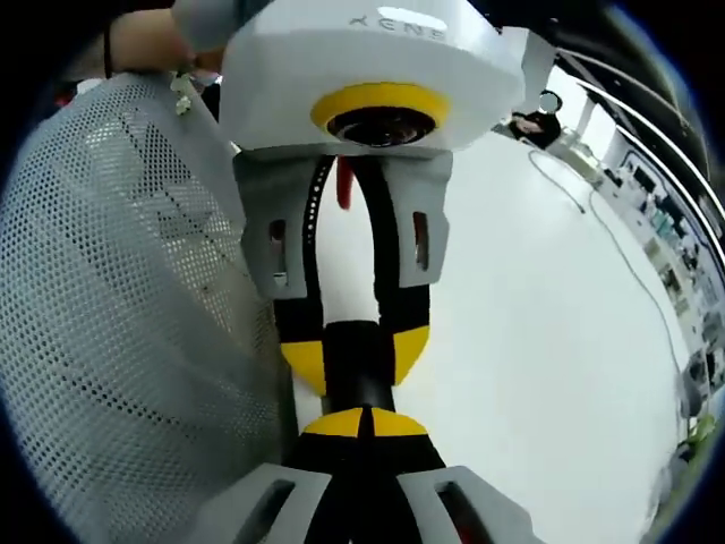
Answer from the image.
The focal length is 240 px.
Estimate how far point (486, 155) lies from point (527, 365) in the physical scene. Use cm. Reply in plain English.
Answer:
About 46.5cm apart.
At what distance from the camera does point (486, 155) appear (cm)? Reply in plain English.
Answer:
Close to 42.1cm.
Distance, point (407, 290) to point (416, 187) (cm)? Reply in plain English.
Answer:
Roughly 4.8cm.
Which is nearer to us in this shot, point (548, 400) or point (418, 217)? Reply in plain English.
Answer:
The closer one is point (418, 217).
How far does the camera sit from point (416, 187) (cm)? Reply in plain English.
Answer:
I'd estimate 9.1cm.
